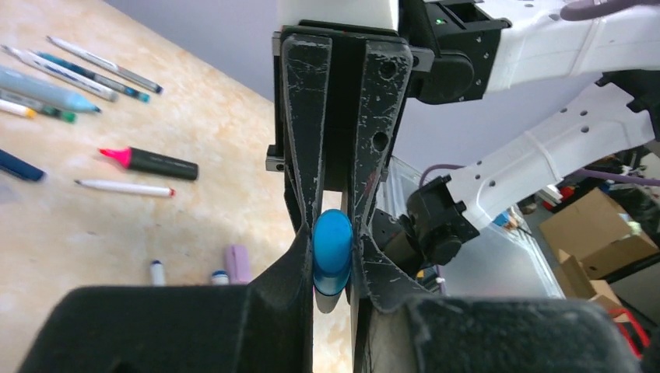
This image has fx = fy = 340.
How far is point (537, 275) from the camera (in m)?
0.787
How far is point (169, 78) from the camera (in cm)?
48.8
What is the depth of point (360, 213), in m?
0.154
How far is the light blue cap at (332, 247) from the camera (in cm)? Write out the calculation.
Physical size ≈ 3.2 cm
Edge pixels: (332, 209), (332, 294)
Apparent size = 294 - 209 = 85 px
Distance from the camera = focal length · physical size / apparent size = 340 · 3.2 / 85 = 12.8 cm
